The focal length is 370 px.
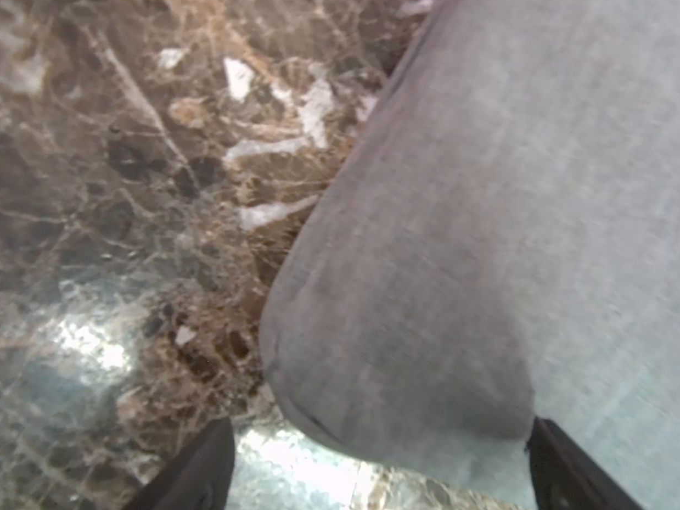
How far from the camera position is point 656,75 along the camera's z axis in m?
0.09

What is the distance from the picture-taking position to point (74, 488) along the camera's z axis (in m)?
0.11

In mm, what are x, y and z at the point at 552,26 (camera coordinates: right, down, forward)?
(64, -64, 100)

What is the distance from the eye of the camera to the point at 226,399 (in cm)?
11.5

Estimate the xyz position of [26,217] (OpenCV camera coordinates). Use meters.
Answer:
(-0.075, -0.009, 0.098)

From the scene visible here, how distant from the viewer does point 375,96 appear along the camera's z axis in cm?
11.2

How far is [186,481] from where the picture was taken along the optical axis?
0.08 m

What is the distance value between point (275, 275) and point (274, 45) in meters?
0.06

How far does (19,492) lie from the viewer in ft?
0.35

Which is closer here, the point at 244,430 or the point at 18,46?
the point at 18,46

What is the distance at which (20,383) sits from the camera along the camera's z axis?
103mm

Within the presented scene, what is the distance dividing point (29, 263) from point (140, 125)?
0.134ft

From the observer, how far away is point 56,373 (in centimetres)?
10.5

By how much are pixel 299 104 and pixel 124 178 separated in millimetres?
50

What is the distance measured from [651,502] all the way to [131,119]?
0.649 ft

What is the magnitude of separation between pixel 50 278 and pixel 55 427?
36mm

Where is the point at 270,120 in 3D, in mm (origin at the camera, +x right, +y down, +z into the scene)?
(-19, -37, 107)

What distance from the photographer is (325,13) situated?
0.11 m
